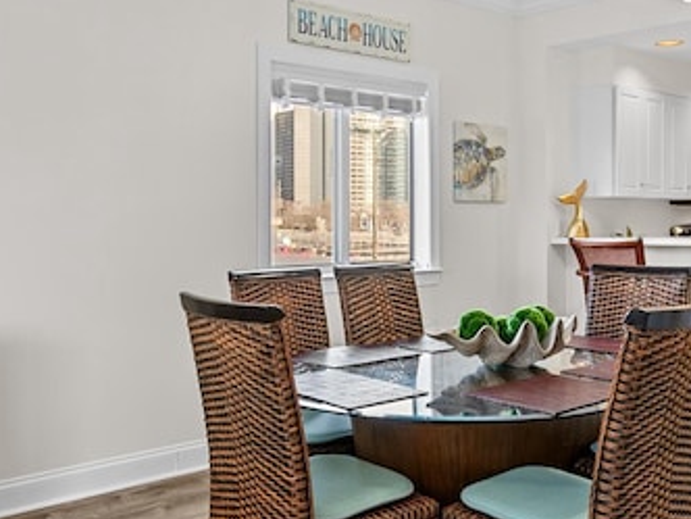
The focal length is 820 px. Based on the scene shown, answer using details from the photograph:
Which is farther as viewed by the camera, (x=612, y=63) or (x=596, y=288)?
(x=612, y=63)

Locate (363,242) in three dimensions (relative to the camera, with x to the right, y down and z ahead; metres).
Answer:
(0.11, -0.10, 4.73)

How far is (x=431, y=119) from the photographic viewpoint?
487 centimetres

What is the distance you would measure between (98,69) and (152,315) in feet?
3.65

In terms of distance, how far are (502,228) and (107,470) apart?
2769mm

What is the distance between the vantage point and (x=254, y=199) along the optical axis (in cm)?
425

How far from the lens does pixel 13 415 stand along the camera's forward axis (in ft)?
11.8

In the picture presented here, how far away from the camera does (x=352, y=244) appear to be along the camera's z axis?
4.69 metres

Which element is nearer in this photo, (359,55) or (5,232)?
(5,232)

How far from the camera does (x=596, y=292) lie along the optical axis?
3.27m

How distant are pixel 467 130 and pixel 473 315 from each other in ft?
9.00

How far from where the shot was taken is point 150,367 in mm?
3959

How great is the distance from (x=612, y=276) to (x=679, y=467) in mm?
1497

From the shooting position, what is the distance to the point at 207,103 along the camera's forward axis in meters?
4.07

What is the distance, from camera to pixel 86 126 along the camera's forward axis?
3.74 meters

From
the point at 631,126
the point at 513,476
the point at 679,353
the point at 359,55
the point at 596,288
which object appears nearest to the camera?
the point at 679,353

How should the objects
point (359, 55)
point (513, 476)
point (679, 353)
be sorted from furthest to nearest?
point (359, 55)
point (513, 476)
point (679, 353)

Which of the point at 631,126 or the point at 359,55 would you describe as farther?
the point at 631,126

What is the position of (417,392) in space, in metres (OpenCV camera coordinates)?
(0.20, 0.36, 2.24)

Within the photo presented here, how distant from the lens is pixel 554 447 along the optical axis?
94.2 inches

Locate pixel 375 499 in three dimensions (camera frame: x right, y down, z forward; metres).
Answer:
(0.08, 0.60, 2.08)

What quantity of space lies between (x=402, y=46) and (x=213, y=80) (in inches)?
47.6

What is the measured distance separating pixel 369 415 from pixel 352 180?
2.80 meters
